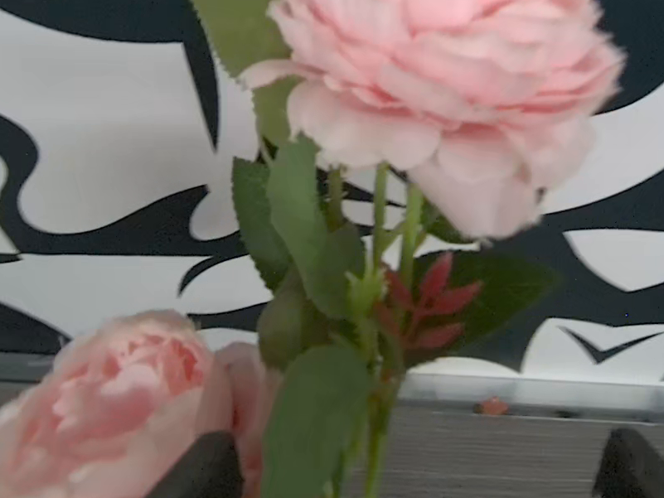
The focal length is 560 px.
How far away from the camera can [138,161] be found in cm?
35.6

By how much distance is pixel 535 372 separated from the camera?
0.475m

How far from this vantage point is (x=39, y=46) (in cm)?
29.5

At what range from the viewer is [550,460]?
0.442 metres

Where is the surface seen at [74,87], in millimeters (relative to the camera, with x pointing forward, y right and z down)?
(314, -137, -84)

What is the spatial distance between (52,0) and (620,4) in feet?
0.877

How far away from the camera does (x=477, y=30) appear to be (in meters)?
0.086

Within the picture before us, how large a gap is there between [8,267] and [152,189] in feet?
0.506

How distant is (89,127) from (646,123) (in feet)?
1.029

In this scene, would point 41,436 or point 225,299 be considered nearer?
point 41,436

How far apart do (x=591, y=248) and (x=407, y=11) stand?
0.313 metres

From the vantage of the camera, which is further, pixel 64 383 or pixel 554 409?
pixel 554 409

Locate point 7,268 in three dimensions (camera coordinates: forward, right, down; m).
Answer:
(0.457, -0.235, 0.008)

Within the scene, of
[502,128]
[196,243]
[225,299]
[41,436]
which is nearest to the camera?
[502,128]

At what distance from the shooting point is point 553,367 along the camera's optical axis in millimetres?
466

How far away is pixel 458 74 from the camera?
8.5 centimetres

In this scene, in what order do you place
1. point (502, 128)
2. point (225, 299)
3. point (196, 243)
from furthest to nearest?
point (225, 299) > point (196, 243) > point (502, 128)

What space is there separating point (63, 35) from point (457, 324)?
0.251 meters

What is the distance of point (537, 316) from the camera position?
41.8 cm

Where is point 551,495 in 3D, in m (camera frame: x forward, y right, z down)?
(0.429, 0.167, 0.170)

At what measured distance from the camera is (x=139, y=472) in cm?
11.9
